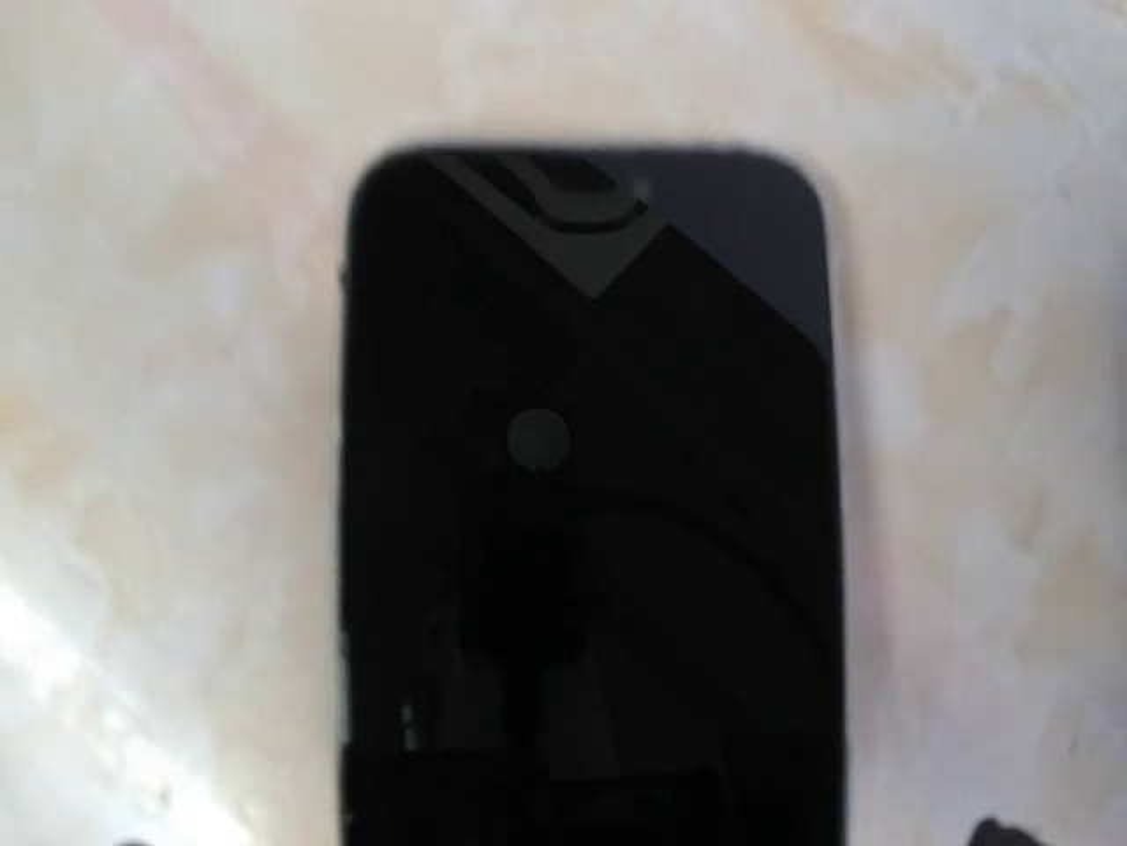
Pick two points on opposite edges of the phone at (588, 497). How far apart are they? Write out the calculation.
Physical span ≈ 7.3 cm
Edge pixels: (342, 497), (837, 497)
Span in pixels = 837 - 342 = 495 px
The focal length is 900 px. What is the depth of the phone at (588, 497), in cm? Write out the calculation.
Distance = focal length · physical span / span in pixels = 900 · 7.3 / 495 = 13.3 cm
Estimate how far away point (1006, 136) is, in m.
0.141
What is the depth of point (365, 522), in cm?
12.6
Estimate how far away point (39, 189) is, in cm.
13.2
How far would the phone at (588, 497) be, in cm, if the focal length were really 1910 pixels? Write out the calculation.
Distance = focal length · physical span / span in pixels = 1910 · 7.3 / 495 = 28.2 cm
